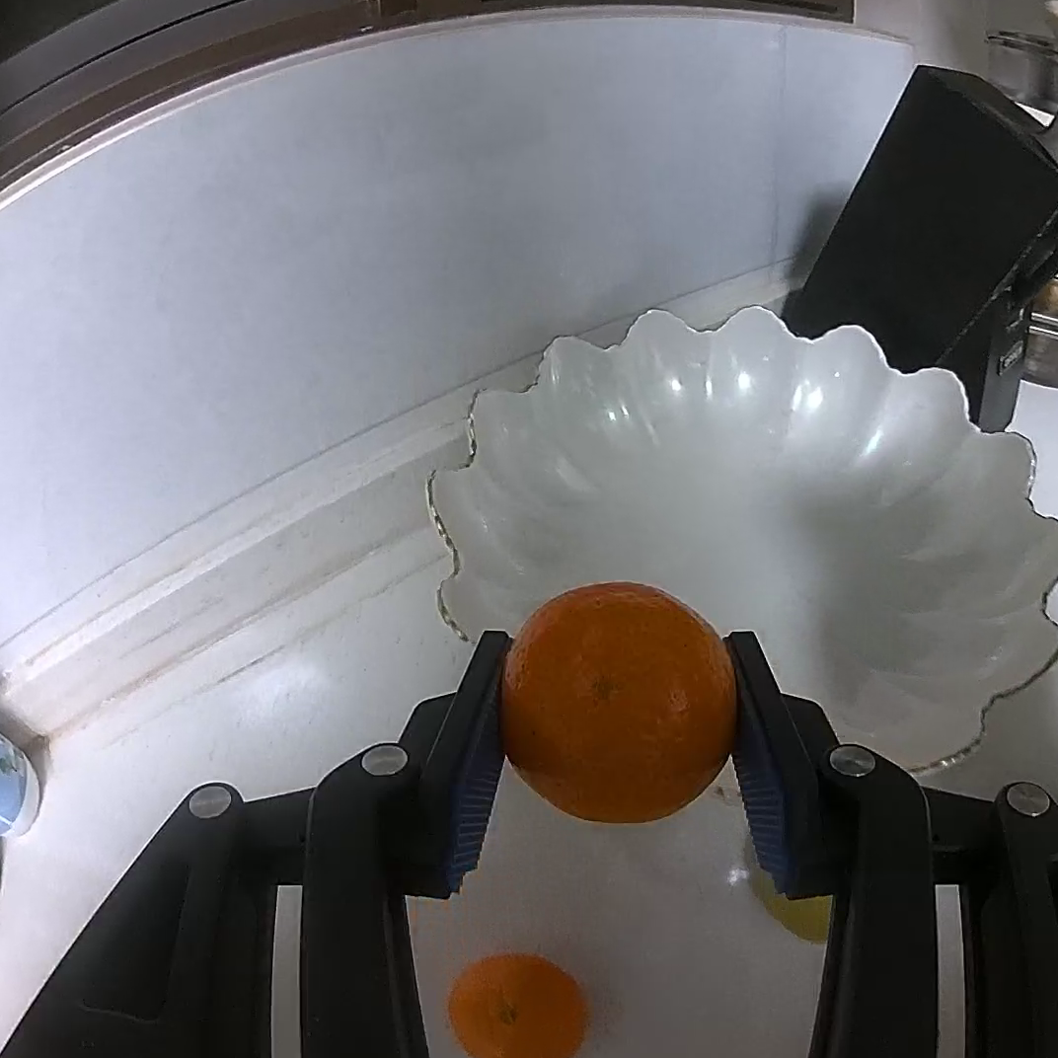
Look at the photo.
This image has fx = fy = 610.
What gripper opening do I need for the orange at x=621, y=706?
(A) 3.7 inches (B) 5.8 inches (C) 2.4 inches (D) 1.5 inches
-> D
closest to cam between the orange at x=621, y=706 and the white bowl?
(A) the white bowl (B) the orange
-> B
